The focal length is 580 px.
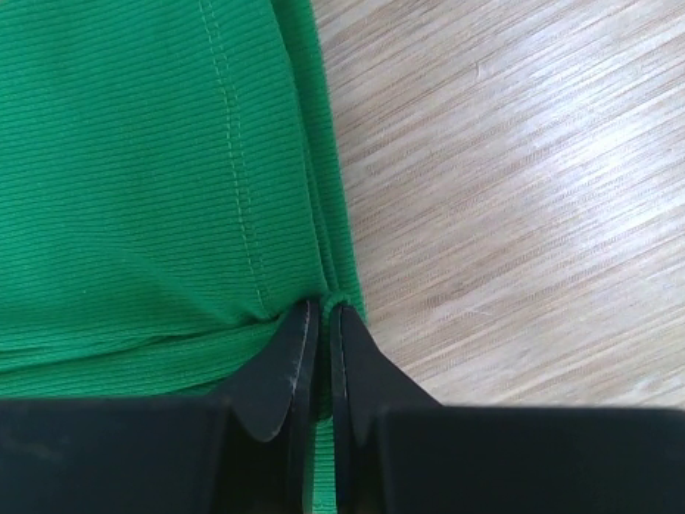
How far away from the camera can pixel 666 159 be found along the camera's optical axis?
0.143m

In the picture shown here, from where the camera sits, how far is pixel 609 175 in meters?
0.145

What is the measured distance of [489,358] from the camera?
0.162m

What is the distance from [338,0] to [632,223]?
3.65 inches

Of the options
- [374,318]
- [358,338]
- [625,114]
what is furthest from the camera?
[374,318]

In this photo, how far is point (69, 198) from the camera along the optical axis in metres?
0.150

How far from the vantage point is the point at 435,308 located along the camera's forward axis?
0.159 metres

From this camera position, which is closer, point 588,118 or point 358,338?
point 358,338

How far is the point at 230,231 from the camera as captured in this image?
150 mm

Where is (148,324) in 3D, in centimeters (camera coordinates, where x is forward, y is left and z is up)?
(16.1, 5.5, -1.9)

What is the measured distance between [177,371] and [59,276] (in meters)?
0.042

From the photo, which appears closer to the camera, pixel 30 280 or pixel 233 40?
pixel 233 40

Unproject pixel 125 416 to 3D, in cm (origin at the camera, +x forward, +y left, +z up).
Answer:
(3.5, 1.3, -1.0)

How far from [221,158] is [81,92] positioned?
0.039 metres

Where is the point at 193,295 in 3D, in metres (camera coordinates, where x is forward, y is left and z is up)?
(0.156, 0.040, -0.010)

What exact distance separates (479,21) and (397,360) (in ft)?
0.300

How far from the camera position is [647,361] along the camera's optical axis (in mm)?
158

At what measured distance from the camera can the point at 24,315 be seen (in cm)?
16.4

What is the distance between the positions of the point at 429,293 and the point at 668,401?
74mm

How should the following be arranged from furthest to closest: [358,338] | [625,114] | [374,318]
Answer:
[374,318]
[625,114]
[358,338]

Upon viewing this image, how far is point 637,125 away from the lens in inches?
5.55

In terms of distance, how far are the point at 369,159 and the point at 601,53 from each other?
0.061 metres
